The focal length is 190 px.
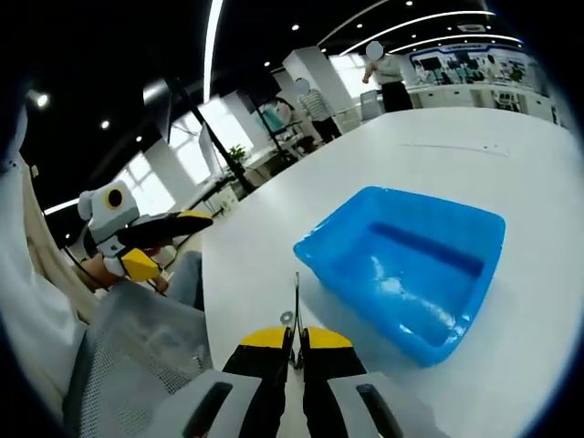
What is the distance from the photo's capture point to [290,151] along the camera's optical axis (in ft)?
7.155

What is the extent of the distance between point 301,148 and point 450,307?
101.33 inches

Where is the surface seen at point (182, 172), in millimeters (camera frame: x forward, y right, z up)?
(3555, -2463, 1361)

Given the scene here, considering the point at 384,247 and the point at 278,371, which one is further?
the point at 384,247

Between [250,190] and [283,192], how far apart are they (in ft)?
1.490

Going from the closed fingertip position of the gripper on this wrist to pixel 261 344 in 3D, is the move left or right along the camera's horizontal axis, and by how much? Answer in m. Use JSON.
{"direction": "left", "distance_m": 0.020}

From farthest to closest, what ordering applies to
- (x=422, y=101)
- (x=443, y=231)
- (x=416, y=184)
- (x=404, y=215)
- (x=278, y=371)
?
(x=422, y=101) → (x=416, y=184) → (x=404, y=215) → (x=443, y=231) → (x=278, y=371)

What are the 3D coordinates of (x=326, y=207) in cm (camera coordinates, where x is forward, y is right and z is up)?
(34.1, 5.8, 4.7)

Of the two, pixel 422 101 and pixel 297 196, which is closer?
pixel 297 196

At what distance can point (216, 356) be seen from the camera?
188 millimetres

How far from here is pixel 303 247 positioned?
7.62 inches

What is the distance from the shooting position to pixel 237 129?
12.376ft

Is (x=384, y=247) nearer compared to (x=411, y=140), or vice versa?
(x=384, y=247)

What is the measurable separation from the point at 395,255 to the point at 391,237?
0.091 ft

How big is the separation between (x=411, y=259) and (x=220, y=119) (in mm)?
4614

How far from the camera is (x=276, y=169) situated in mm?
2738

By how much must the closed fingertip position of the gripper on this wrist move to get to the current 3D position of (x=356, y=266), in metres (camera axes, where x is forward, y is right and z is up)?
(0.073, 0.063, 0.026)

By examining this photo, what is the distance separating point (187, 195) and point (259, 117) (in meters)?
2.930

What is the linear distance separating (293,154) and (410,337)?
2.397 metres

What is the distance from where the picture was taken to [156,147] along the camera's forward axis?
10.227 feet

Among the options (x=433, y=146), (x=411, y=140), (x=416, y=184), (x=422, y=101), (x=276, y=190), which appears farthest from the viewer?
(x=422, y=101)

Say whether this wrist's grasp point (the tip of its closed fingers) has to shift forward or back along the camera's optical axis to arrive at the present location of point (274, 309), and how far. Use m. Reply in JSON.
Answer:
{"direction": "forward", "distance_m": 0.087}

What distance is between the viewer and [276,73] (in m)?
3.484

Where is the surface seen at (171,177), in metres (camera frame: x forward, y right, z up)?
(3.480, -2.710, 1.244)

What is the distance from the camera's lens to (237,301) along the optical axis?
25.6cm

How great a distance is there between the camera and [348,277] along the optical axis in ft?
0.635

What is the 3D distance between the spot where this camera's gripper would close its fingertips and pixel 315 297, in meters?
0.076
